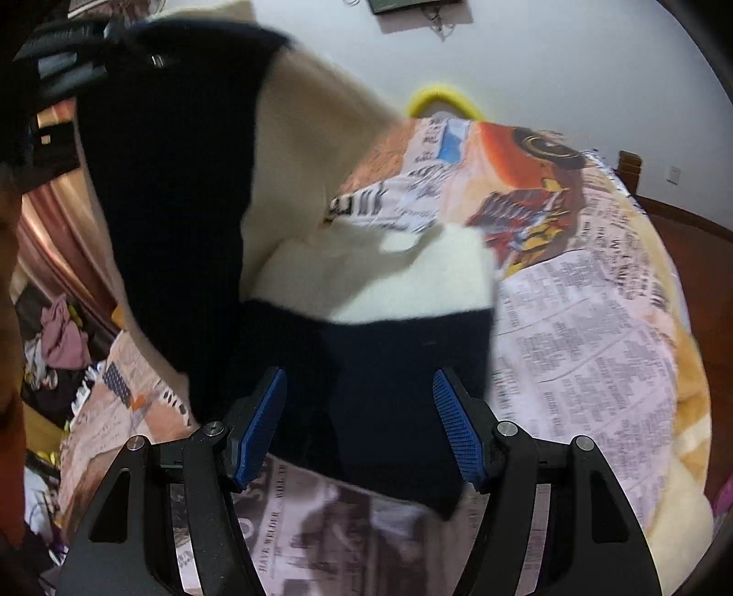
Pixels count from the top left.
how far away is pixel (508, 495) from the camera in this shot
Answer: 46 millimeters.
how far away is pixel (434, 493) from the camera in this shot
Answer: 110 millimeters.
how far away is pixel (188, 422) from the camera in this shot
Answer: 191 millimeters.
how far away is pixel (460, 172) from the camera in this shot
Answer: 351 millimeters.
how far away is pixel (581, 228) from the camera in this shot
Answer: 229 millimeters.
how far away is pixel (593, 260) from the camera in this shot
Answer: 175 millimeters.
